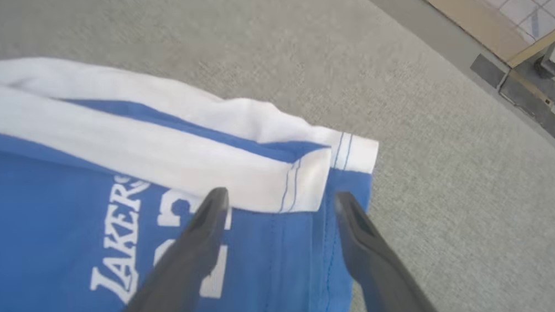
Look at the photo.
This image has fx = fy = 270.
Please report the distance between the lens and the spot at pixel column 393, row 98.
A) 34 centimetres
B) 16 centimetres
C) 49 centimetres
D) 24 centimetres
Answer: B
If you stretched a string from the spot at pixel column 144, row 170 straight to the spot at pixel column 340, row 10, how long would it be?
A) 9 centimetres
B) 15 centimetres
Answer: B
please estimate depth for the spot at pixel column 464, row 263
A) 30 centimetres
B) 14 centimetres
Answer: B
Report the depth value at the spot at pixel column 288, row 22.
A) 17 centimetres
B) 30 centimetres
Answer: A
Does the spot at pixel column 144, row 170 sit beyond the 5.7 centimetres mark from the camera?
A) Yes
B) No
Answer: A
